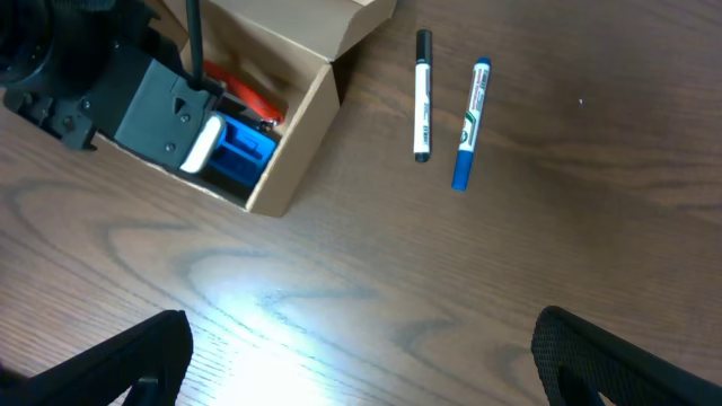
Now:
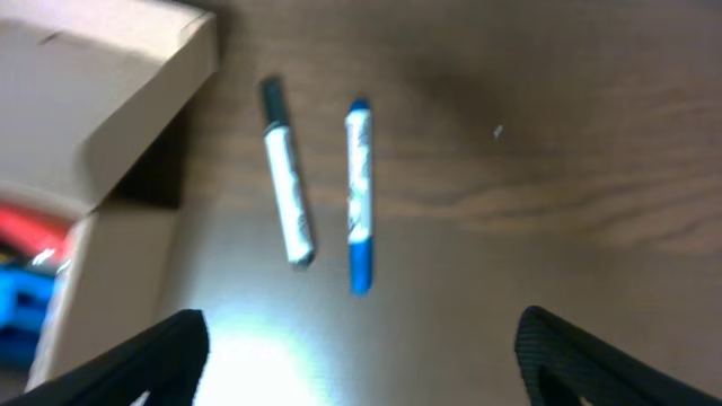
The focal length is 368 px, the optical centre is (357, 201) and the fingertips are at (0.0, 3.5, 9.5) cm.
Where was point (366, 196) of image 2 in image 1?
[476, 124]
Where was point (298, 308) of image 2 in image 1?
[410, 190]
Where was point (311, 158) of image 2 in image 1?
[439, 91]
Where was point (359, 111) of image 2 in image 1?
[483, 64]
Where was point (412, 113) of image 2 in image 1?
[519, 76]
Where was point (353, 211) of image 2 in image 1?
[467, 129]
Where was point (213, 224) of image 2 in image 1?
[362, 119]
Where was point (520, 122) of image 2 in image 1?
[598, 99]
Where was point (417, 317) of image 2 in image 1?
[495, 219]
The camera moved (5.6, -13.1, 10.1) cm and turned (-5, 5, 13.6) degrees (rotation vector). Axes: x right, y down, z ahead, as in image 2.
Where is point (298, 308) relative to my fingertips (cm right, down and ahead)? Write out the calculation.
Match in image 1: (410, 190)
Lens distortion: small
Corrected for the turn = (410, 190) rotated by (5, -5, -13.6) degrees = (370, 150)
Shift in y = 150 - 308 = -158 px
Pixels from centre = 150 - 201 = -51 px
Depth = (focal length * move down - pixels from centre * move ahead) / shift = (368 * (-13.1) - (-51) * 10.1) / (-158) = (-4820.8 - (-515.1)) / (-158) = -4305.7 / (-158) = 27.3 cm
Right of the camera = (x - centre x) * depth / focal length = (298 - 357) * 27.3 / 368 = -4.4 cm
Down from the camera = (y - centre y) * depth / focal length = (308 - 201) * 27.3 / 368 = 7.9 cm
From the fingertips = (right, down, depth) - fingertips = (-4.4, 7.9, 27.3) - (0.0, 3.5, 9.5) = (-4.4, 4.4, 17.8) cm
Between the fingers? no
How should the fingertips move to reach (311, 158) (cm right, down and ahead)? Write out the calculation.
Match in image 1: (439, 91)
Lens distortion: small
Corrected for the turn = (439, 91) rotated by (5, -5, -13.6) degrees = (376, 44)
Shift in y = 44 - 158 = -114 px
Pixels from centre = 44 - 201 = -157 px
Depth = (focal length * move down - pixels from centre * move ahead) / shift = (368 * (-13.1) - (-157) * 10.1) / (-114) = (-4820.8 - (-1585.7)) / (-114) = -3235.1 / (-114) = 28.4 cm
Right of the camera = (x - centre x) * depth / focal length = (311 - 357) * 28.4 / 368 = -3.5 cm
Down from the camera = (y - centre y) * depth / focal length = (158 - 201) * 28.4 / 368 = -3.3 cm
From the fingertips = (right, down, depth) - fingertips = (-3.5, -3.3, 28.4) - (0.0, 3.5, 9.5) = (-3.5, -6.8, 18.9) cm
Between the fingers? no
